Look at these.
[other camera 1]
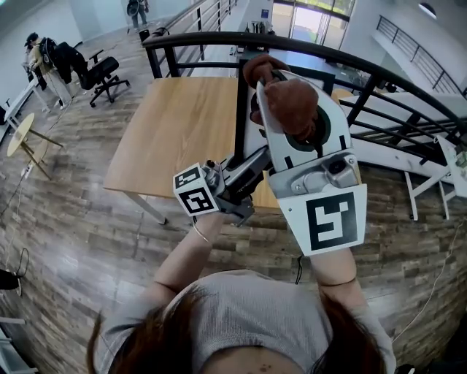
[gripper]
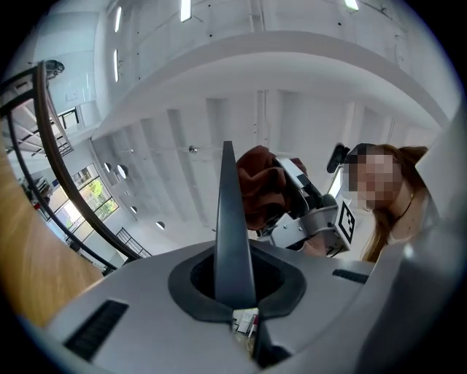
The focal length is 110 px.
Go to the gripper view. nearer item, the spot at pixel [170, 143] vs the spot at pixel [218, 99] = The spot at pixel [218, 99]
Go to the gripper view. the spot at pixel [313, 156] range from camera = 6.6ft
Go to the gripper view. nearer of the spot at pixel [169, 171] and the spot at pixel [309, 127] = The spot at pixel [309, 127]
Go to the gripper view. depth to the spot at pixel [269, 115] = 6.2ft
